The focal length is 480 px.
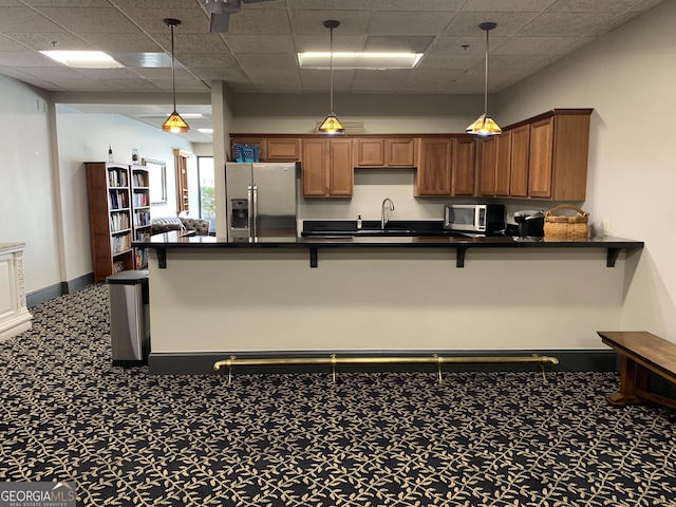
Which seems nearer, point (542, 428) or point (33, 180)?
point (542, 428)

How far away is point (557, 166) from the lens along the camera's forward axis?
14.3ft

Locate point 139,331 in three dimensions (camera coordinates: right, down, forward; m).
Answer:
(-1.62, 0.63, 3.96)

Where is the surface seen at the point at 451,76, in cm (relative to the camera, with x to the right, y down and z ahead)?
(132, -206, 564)

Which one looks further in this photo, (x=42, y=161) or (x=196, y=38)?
(x=42, y=161)

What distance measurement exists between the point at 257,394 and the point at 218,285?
90 centimetres

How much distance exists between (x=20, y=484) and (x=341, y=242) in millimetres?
2320

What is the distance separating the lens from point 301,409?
10.3 feet

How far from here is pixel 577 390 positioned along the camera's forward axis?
346 centimetres

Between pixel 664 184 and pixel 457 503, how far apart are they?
266 cm

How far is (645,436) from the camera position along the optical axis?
2.79 meters

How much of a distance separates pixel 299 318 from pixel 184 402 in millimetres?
1039

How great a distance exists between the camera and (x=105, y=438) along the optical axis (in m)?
2.76

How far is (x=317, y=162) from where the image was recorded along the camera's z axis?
21.5ft

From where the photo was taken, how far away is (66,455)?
257cm

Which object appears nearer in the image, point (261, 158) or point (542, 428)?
point (542, 428)

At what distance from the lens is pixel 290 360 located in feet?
12.0

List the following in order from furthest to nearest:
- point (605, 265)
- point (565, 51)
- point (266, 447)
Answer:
1. point (565, 51)
2. point (605, 265)
3. point (266, 447)

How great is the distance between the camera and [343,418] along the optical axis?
3014mm

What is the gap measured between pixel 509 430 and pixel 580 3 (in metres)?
2.95

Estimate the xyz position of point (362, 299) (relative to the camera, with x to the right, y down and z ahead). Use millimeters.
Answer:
(195, 360, 3801)

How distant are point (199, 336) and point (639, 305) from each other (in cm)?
337

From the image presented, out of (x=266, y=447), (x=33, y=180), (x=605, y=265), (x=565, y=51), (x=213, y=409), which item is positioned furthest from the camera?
(x=33, y=180)
